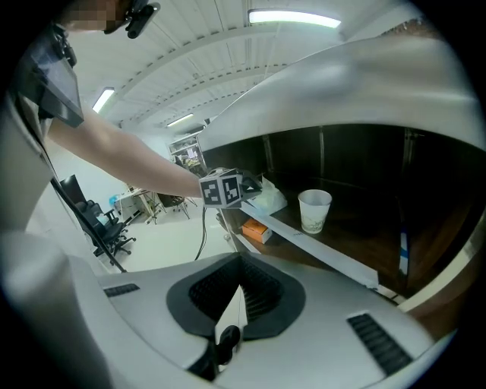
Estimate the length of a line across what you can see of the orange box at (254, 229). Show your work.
True span ≈ 15.6 cm
Edge pixels: (244, 224), (269, 237)
Span in the image = √((269 − 244)² + (237 − 224)²) = 28 px
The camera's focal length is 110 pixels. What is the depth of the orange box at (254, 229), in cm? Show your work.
Distance = focal length × true span ÷ span in the image = 110 × 15.6 ÷ 28 = 61.3 cm
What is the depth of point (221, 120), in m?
0.252
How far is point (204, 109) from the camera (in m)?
3.205
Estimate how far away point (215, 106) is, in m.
3.191
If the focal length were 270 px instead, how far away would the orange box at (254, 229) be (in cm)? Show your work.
Distance = focal length × true span ÷ span in the image = 270 × 15.6 ÷ 28 = 150.4 cm
